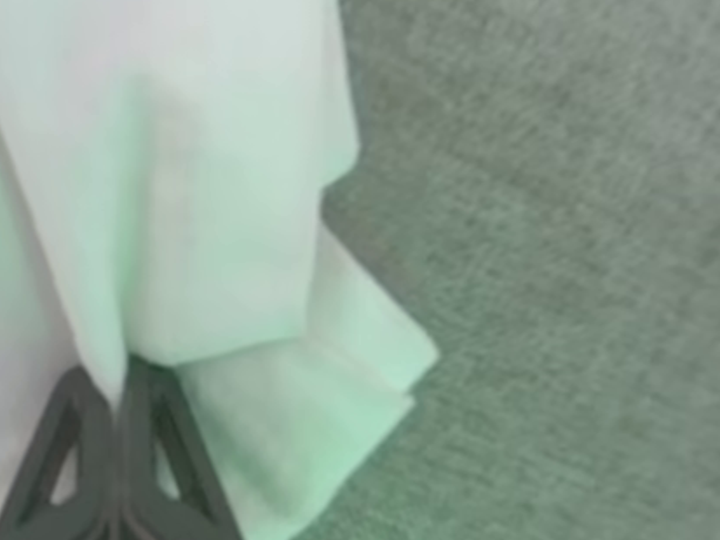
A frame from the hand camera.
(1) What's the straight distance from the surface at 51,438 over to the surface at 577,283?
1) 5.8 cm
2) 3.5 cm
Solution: 1)
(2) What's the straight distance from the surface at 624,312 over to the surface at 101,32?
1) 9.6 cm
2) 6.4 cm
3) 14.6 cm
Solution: 2)
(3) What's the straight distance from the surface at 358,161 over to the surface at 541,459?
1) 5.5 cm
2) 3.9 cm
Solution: 2)
